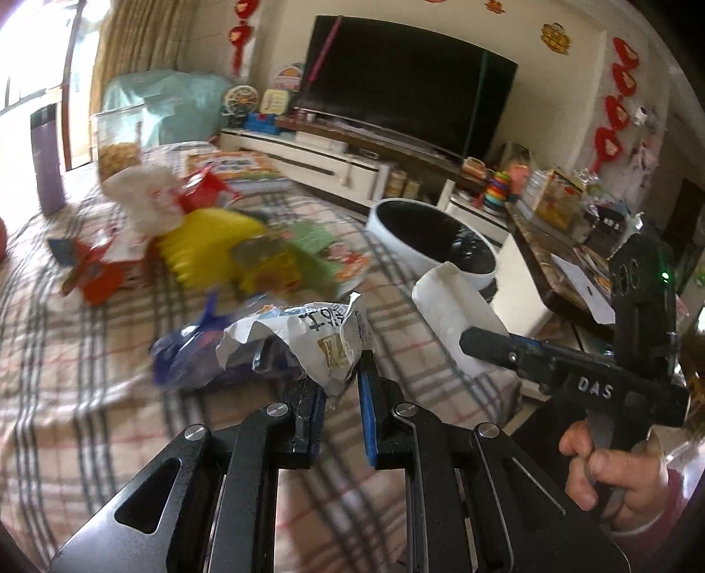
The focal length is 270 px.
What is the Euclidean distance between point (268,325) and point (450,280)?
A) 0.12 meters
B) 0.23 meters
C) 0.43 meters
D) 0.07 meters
A)
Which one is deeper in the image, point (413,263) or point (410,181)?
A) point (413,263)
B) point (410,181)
B)
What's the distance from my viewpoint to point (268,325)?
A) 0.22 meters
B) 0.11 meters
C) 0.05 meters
B)
